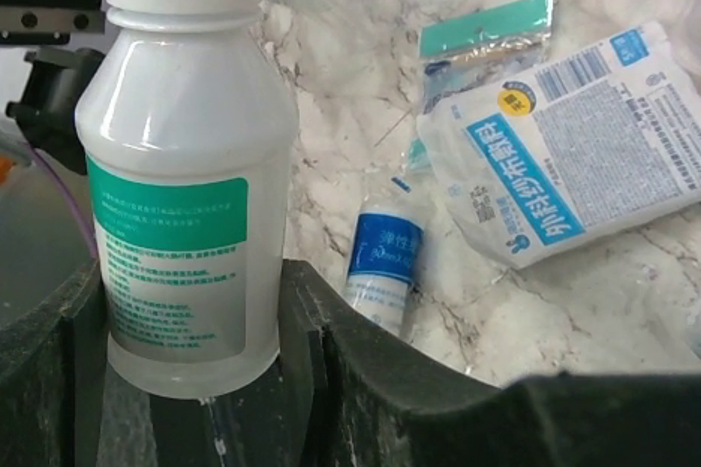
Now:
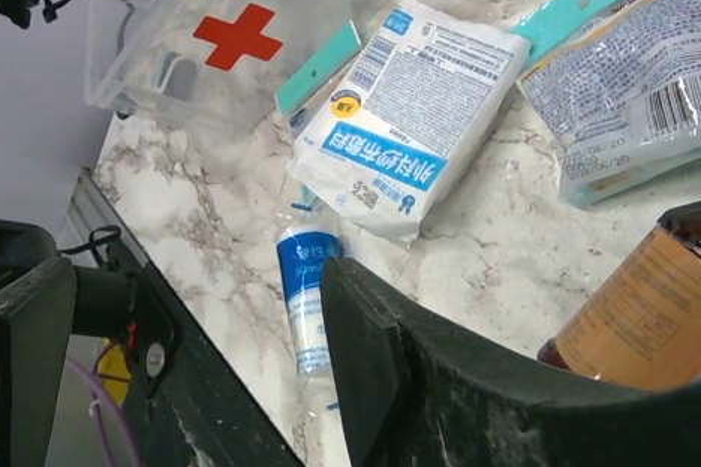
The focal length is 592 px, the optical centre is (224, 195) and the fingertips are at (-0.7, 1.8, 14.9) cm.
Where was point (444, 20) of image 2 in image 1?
[681, 83]
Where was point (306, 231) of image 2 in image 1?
[398, 215]
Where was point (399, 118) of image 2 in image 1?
[562, 153]
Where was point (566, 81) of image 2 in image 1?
out of view
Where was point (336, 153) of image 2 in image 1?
[477, 144]
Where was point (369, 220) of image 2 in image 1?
[471, 230]
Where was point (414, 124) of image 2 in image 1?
[574, 171]
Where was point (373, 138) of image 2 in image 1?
[524, 156]
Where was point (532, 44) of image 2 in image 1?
out of view
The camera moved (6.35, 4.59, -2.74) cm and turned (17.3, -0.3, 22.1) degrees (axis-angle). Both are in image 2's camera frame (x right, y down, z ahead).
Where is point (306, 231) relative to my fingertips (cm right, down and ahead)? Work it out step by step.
In image 1: (398, 215)
Lens distortion: small
Without the rotation = (398, 215) rotated by (-17.3, 0.3, -22.1) degrees = (438, 324)
Parallax in x = 438 - 306 = 132 px
Pixels from centre = 438 - 224 = 214 px
Depth = (focal length · move right - pixels from centre · move ahead) / parallax = (592 · 6.35 - 214 · (-2.74)) / 132 = (3759.2 - (-586.36)) / 132 = 4345.56 / 132 = 32.9 cm
Right of the camera = (x - centre x) · depth / focal length = (306 - 224) · 32.9 / 592 = 4.6 cm
Down from the camera = (y - centre y) · depth / focal length = (231 - 195) · 32.9 / 592 = 2.0 cm
Offset = (right, down, depth) - fingertips = (4.6, 2.0, 32.9) - (-0.7, 1.8, 14.9) = (5.3, 0.2, 18.0) cm
Between the fingers? no
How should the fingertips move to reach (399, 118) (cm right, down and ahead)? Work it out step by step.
In image 1: (562, 153)
Lens distortion: small
Without the rotation = (562, 153) rotated by (-17.3, 0.3, -22.1) degrees = (557, 204)
Parallax in x = 557 - 399 = 158 px
Pixels from centre = 557 - 224 = 333 px
Depth = (focal length · move right - pixels from centre · move ahead) / parallax = (592 · 6.35 - 333 · (-2.74)) / 158 = (3759.2 - (-912.42)) / 158 = 4671.62 / 158 = 29.6 cm
Right of the camera = (x - centre x) · depth / focal length = (399 - 224) · 29.6 / 592 = 8.8 cm
Down from the camera = (y - centre y) · depth / focal length = (118 - 195) · 29.6 / 592 = -3.9 cm
Offset = (right, down, depth) - fingertips = (8.8, -3.9, 29.6) - (-0.7, 1.8, 14.9) = (9.5, -5.7, 14.7) cm
Between the fingers? no
